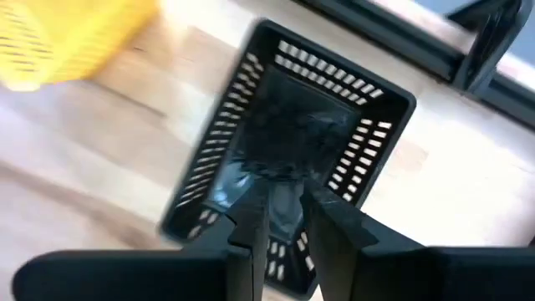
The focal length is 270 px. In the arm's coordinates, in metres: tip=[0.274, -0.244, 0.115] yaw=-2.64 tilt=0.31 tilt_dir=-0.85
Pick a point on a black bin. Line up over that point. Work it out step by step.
Black bin: pixel (311, 116)
Going straight down, the gripper lands at: (289, 164)
Error right in the image ≈ 0.017 m
Error up in the image ≈ 0.040 m
Image right, in the arm's axes = (cos(yaw), sin(yaw)) = (cos(-2.64), sin(-2.64)) = (-0.877, -0.481)
Image up, in the arm's axes = (-sin(yaw), cos(yaw)) = (0.481, -0.877)
Move = error right × image right + error up × image up = 0.017 × (-0.877, -0.481) + 0.040 × (0.481, -0.877) = (0.004, -0.043) m
Target = tip + move = (0.274, -0.244) + (0.004, -0.043) = (0.278, -0.287) m
Length of the move = √(0.004² + (-0.043)²) = 0.043 m
Lined up before moving (within 0.02 m)? 0.043 ≥ 0.02, so no
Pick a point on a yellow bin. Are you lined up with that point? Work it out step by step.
Yellow bin: pixel (56, 28)
Going straight down, the gripper lands at: (289, 164)
Error right in the image ≈ -0.187 m
Error up in the image ≈ 0.110 m
Image right, in the arm's axes = (cos(yaw), sin(yaw)) = (cos(-2.64), sin(-2.64)) = (-0.877, -0.481)
Image up, in the arm's axes = (-sin(yaw), cos(yaw)) = (0.481, -0.877)
Move = error right × image right + error up × image up = -0.187 × (-0.877, -0.481) + 0.110 × (0.481, -0.877) = (0.217, -0.007) m
Target = tip + move = (0.274, -0.244) + (0.217, -0.007) = (0.491, -0.251) m
Length of the move = √(0.217² + (-0.007)²) = 0.217 m
Lined up (within 0.02 m)? 0.217 ≥ 0.02, so no
